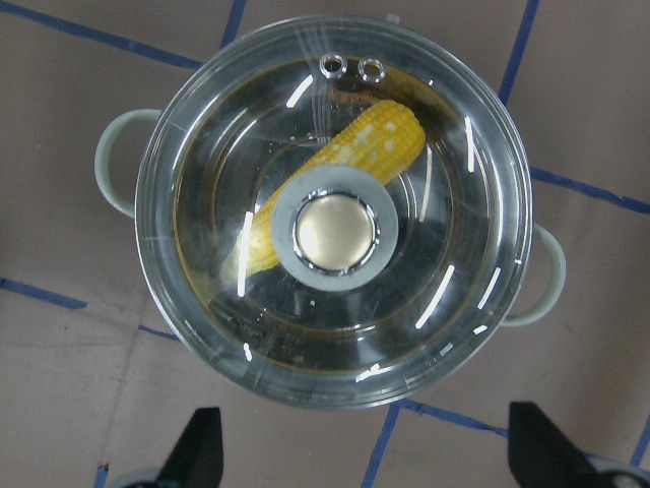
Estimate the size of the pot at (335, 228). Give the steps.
True size ≈ 24.5 cm
Edge pixels: (156, 300), (512, 122)
Apparent size = √((512 − 156)² + (300 − 122)²) = 398 px
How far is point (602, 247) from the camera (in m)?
0.42
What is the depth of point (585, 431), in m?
0.44
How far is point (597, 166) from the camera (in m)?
0.42
